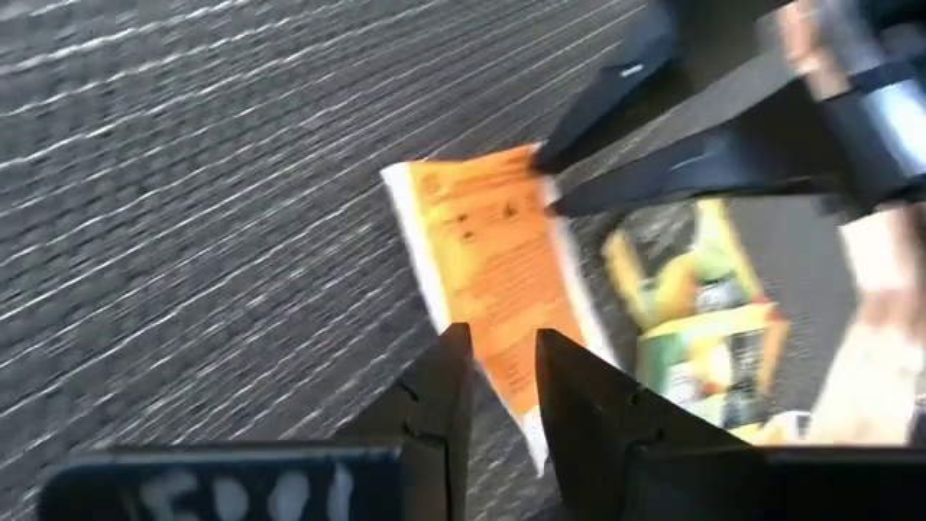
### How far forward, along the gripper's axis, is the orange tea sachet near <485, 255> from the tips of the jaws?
about 30 millimetres

